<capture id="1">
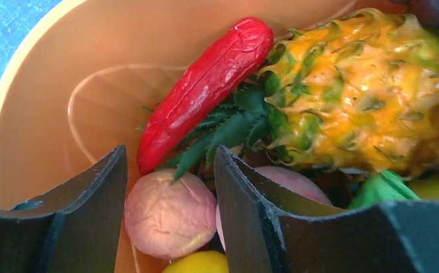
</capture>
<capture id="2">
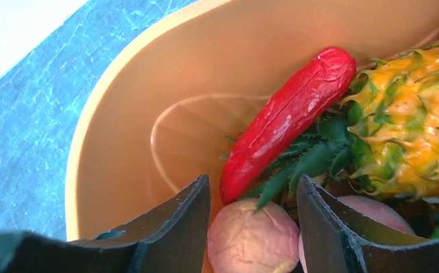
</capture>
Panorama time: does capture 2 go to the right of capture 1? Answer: No
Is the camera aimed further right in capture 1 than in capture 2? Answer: Yes
